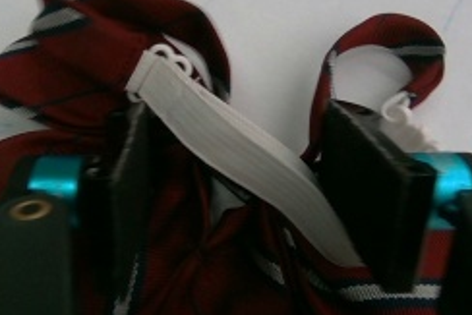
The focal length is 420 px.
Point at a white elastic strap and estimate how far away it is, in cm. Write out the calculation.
Location: (231, 143)
Edge pixels: (235, 181), (270, 137)
Span in the image = sqrt((270 - 235)**2 + (181 - 137)**2) = 56 px
Physical span ~ 1.1 cm
Distance = focal length * physical span / span in the image = 420 * 1.1 / 56 = 8.3 cm
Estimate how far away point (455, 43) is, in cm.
14.8
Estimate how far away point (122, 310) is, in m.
0.08
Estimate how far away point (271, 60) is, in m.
0.14
